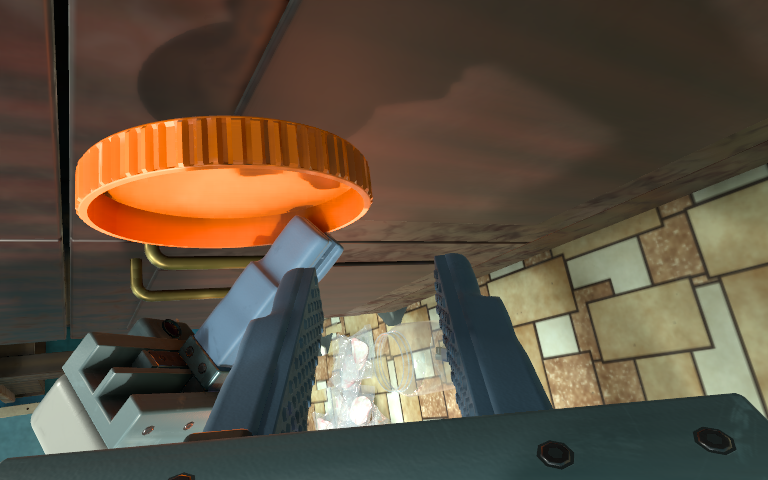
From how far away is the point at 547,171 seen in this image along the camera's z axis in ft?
1.293

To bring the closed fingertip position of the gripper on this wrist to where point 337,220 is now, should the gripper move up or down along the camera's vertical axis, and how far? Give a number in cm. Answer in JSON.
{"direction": "up", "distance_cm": 2.4}

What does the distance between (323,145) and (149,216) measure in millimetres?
102

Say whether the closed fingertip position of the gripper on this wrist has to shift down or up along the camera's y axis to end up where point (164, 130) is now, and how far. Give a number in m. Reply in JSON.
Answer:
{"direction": "up", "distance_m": 0.047}

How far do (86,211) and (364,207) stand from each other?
0.098 metres

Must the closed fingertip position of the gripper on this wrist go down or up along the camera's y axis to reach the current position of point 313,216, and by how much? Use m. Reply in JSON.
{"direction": "up", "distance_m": 0.027}

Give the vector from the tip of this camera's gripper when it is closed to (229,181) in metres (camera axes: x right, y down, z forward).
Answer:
(-0.058, -0.038, 0.033)

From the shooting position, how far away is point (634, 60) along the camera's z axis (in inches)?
10.24

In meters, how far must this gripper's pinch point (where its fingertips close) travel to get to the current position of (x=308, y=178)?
0.063

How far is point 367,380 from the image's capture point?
115.9 cm

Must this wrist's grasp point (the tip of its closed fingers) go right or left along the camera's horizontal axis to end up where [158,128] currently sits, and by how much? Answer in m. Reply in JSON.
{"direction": "left", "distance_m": 0.063}

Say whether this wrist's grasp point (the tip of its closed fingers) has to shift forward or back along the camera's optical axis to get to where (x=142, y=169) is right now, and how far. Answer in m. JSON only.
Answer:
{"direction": "back", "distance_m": 0.019}

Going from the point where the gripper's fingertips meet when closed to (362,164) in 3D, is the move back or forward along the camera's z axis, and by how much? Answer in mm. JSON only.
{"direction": "forward", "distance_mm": 21}

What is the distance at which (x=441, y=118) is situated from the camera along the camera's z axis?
11.23 inches

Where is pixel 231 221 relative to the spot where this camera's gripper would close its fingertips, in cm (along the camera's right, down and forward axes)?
(-7.1, -2.4, 7.9)

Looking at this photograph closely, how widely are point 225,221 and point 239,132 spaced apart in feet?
0.336

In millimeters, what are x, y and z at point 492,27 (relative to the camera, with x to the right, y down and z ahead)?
(46, -91, 216)

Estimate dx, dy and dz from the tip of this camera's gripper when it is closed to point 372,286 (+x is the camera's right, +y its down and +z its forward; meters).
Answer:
(-0.014, 0.051, 0.562)

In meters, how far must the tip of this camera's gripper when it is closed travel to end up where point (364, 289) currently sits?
0.577

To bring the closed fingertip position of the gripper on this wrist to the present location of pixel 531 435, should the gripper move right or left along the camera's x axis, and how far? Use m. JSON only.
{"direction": "right", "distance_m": 0.022}
